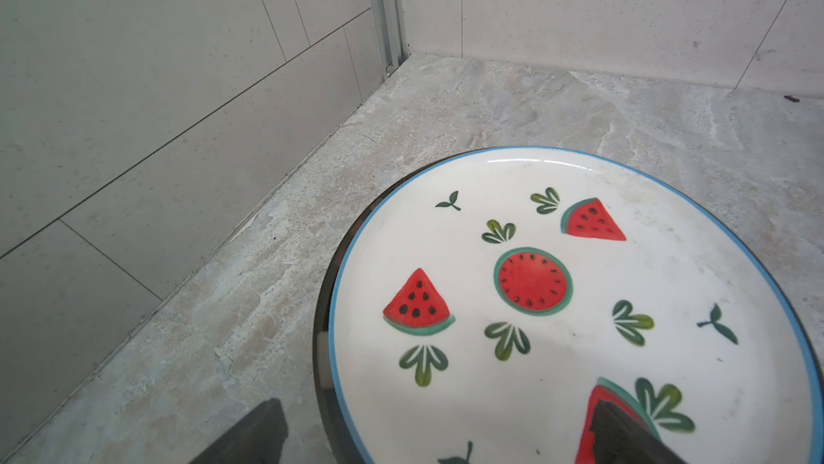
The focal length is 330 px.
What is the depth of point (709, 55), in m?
0.339
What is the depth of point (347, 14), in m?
0.380
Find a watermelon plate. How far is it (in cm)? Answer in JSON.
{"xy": [569, 314], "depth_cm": 16.2}
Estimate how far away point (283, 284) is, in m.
0.209
